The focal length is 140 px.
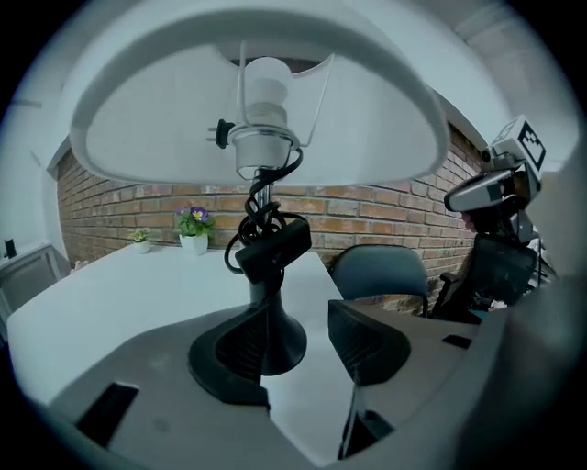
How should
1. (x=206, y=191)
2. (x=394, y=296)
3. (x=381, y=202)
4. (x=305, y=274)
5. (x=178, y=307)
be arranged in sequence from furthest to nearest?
1. (x=394, y=296)
2. (x=381, y=202)
3. (x=206, y=191)
4. (x=305, y=274)
5. (x=178, y=307)

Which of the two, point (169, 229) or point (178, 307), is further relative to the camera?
point (169, 229)

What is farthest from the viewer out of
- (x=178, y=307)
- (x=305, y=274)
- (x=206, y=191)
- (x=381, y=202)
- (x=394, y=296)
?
(x=394, y=296)

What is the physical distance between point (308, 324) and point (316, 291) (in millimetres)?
86

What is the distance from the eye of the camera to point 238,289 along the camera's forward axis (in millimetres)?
260

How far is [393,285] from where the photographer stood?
1.390 ft

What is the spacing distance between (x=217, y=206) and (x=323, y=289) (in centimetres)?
39.9

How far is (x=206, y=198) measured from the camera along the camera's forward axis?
1.319ft

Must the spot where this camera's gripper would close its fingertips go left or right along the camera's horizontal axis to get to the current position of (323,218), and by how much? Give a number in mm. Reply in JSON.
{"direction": "right", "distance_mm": 84}

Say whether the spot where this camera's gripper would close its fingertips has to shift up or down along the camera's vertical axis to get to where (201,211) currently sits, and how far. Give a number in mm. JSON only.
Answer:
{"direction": "up", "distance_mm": 121}

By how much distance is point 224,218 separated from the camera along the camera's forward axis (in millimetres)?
424

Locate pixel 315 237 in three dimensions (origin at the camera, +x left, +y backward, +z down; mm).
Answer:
(-65, -468, 9)

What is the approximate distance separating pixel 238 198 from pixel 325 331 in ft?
1.37

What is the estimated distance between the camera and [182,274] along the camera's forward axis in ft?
0.92

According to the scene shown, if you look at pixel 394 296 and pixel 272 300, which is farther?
pixel 394 296

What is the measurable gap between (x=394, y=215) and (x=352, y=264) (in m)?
0.28

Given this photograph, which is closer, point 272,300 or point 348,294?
point 272,300

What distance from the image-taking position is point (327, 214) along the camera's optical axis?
0.46m

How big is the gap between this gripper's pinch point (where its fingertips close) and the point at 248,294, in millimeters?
184

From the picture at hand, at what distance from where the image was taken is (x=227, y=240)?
0.44 m

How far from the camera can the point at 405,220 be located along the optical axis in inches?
19.19

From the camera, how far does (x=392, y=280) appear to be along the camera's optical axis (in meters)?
0.42

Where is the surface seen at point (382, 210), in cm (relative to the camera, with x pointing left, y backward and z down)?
(-32.7, -46.7, -9.1)

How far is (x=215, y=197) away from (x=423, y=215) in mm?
840

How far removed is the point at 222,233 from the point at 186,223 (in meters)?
0.12

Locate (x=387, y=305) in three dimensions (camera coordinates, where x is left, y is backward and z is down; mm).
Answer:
(-482, -605, 372)

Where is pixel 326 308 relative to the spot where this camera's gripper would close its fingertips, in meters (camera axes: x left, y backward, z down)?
(-0.045, -0.115, 0.078)
